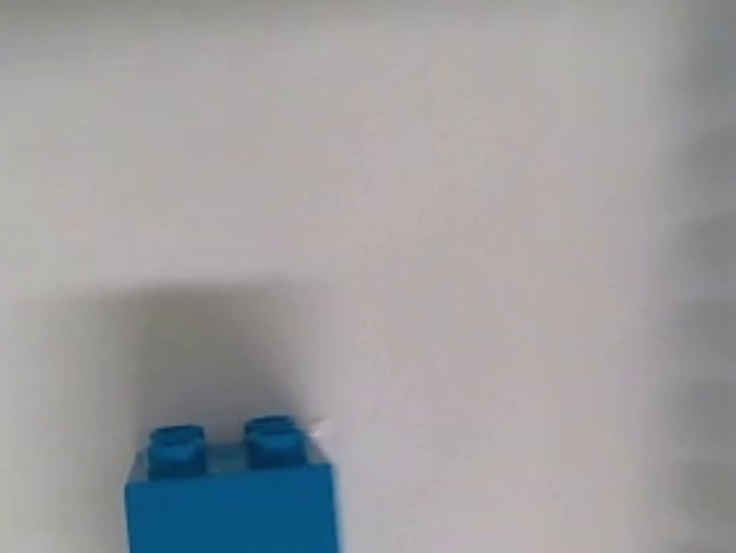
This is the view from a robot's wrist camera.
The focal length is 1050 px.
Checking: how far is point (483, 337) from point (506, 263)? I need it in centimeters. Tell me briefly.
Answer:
Estimated: 1.4 cm.
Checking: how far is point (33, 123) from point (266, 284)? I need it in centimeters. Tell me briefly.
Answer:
Estimated: 4.8 cm.
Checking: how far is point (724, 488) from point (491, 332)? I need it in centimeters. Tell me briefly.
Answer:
Estimated: 4.9 cm.
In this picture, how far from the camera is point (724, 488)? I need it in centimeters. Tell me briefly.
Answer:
Estimated at 17.9 cm.
